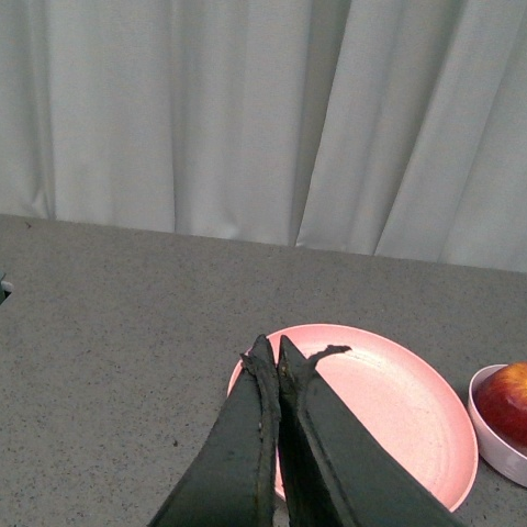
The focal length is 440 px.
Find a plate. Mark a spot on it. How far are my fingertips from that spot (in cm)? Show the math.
Where the fingertips would meet: pixel (269, 349), depth: about 10.2 cm
Plate: pixel (397, 395), depth: about 45.9 cm
Forward = object depth - fingertip depth = 45.9 - 10.2 = 35.7 cm
Right of the fingertips: about 17.1 cm
Down from the fingertips: about 11.4 cm
Straight-line distance = sqrt(forward^2 + right^2 + down^2) = sqrt(35.7^2 + 17.1^2 + 11.4^2) = 41.2 cm
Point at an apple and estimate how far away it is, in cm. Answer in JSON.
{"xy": [525, 401], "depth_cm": 38.1}
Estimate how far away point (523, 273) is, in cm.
69.2
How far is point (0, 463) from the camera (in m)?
0.378
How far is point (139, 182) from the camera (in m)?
0.699
